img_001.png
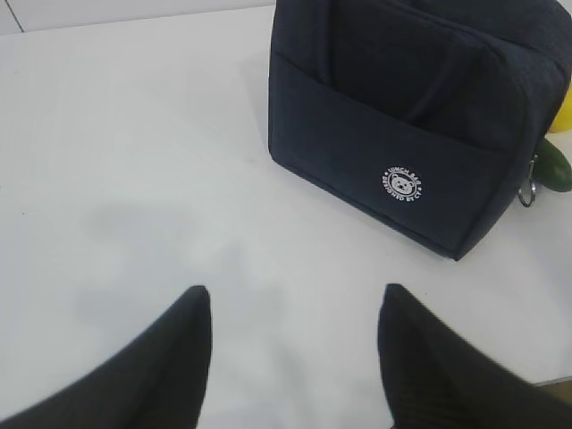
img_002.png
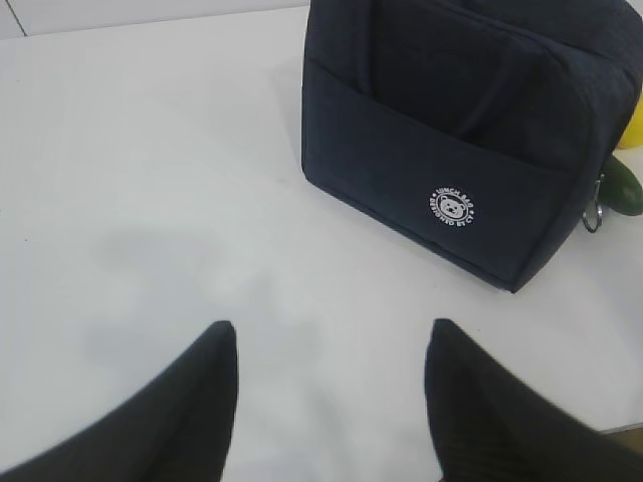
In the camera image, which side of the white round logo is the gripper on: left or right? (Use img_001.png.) left
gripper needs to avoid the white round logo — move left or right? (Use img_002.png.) left
